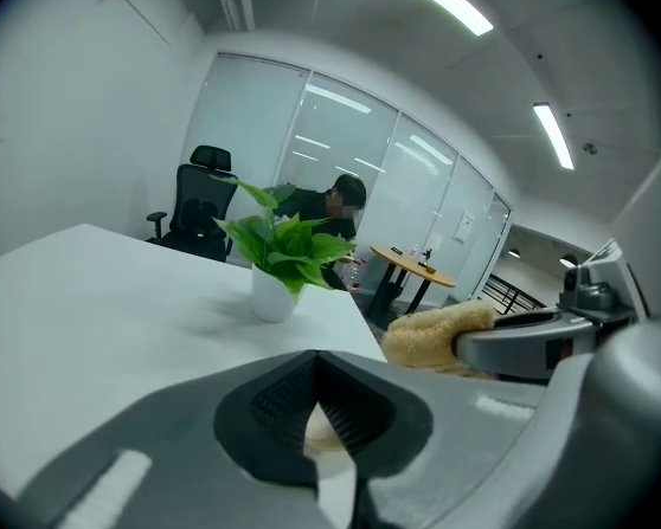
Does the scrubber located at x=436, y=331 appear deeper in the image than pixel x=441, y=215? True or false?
false
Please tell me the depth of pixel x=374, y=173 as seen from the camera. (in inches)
74.7in
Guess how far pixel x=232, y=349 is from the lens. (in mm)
211mm
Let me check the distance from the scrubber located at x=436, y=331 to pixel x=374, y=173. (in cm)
212.3cm
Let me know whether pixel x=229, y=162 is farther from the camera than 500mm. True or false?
true
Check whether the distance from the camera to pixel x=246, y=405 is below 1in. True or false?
false
